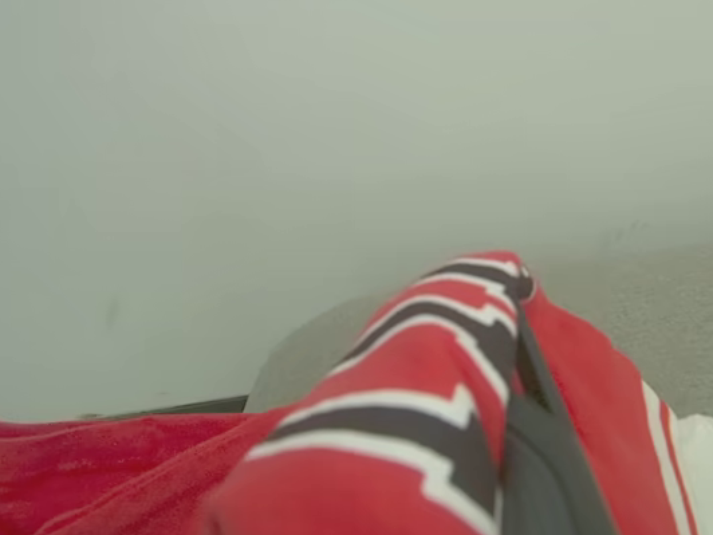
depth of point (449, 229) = 0.703 m.
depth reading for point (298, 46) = 0.605 m.
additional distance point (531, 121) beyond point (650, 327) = 0.264 m.
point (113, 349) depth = 0.763 m.
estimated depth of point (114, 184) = 0.664 m.
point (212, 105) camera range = 0.629 m.
